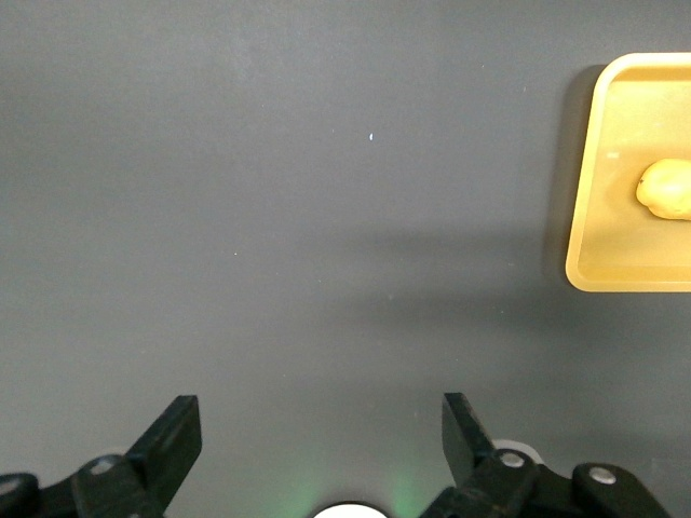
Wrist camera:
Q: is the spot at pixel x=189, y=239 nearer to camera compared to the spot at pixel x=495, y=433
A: yes
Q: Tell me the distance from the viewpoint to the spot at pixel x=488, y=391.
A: 578 mm
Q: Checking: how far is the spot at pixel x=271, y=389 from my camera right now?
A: 581 mm
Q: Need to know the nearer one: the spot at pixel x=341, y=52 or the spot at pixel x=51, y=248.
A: the spot at pixel x=341, y=52
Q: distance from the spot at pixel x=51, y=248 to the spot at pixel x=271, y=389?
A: 336 mm
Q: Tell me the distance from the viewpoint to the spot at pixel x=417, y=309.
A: 542 mm
